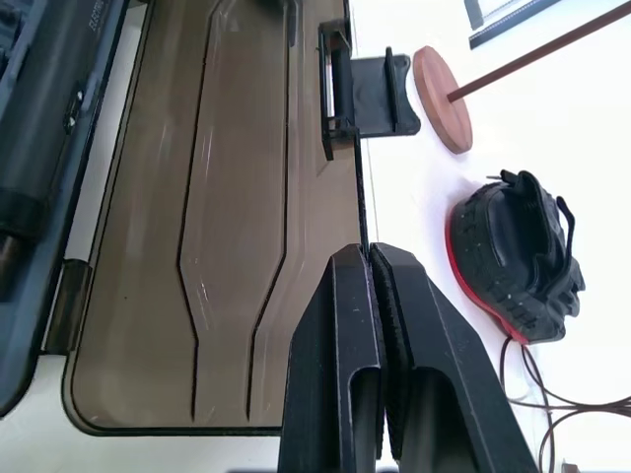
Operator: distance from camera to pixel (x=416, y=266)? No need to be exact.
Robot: 8 centimeters
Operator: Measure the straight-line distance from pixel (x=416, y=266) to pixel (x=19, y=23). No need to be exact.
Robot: 16 centimeters
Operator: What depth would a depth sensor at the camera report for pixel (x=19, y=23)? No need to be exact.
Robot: 13 centimeters
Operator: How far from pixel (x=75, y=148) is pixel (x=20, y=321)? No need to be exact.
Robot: 6 centimeters
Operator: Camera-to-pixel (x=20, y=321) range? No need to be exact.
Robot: 12 centimeters
